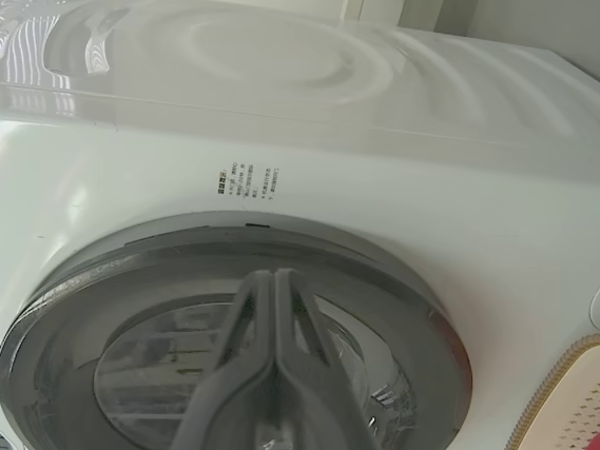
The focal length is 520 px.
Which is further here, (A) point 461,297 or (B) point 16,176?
(A) point 461,297

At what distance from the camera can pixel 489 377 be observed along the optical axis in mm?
569

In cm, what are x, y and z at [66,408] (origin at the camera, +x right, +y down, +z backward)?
(-23.3, 18.4, -50.6)

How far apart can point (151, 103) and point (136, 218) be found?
98 mm

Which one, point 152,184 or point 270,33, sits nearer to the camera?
point 152,184

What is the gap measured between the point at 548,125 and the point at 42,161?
1.491 feet

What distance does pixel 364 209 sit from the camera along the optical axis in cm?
43.9

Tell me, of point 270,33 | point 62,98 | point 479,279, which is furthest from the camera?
point 270,33

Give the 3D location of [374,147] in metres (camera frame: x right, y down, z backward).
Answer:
(0.059, -0.063, -0.418)

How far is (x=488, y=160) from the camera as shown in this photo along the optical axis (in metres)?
0.431

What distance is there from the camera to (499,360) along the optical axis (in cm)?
55.4

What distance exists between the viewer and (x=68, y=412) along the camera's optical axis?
51.1 cm

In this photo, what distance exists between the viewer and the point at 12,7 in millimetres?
537

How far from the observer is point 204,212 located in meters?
0.431

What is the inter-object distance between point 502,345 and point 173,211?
13.86 inches

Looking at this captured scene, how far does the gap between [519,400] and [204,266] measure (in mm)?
399

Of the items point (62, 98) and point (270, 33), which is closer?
point (62, 98)

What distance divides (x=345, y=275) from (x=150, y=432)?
0.335m

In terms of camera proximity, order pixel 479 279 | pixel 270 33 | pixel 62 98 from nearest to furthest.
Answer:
pixel 62 98
pixel 479 279
pixel 270 33

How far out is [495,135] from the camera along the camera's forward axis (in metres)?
0.463

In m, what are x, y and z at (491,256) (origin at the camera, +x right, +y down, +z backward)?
(0.168, 0.028, -0.473)

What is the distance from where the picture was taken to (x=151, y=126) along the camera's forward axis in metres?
0.392

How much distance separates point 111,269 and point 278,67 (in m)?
0.258
